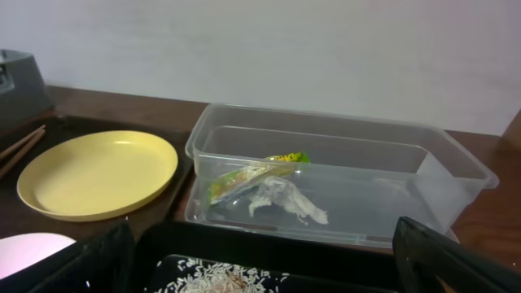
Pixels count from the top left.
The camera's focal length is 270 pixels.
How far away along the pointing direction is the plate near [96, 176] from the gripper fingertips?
0.232 m
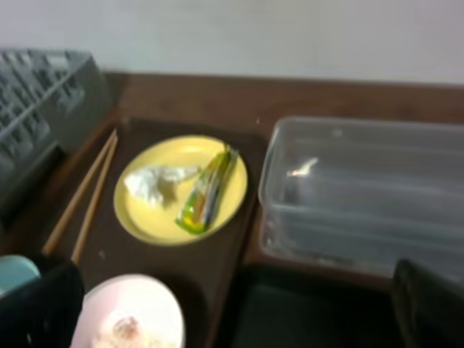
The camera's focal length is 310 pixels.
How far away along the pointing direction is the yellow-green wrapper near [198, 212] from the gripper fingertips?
0.271 m
